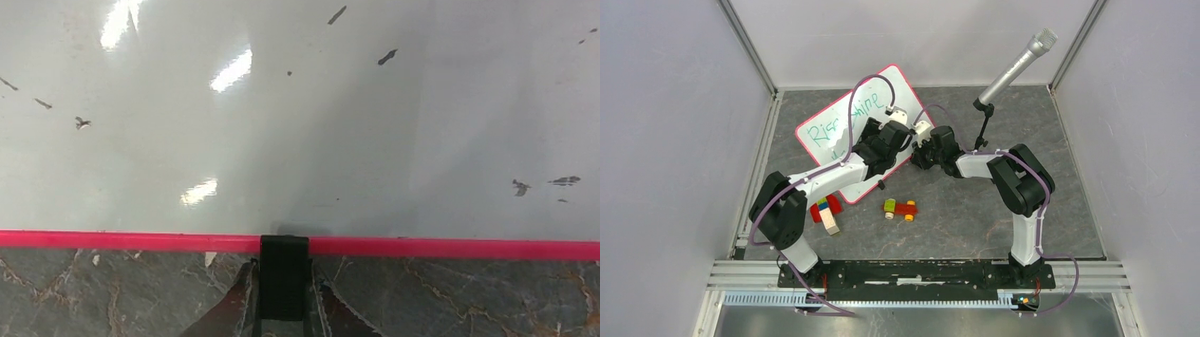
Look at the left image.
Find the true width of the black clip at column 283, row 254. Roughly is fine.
roughly 13 mm

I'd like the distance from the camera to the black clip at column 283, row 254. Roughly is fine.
roughly 124 mm

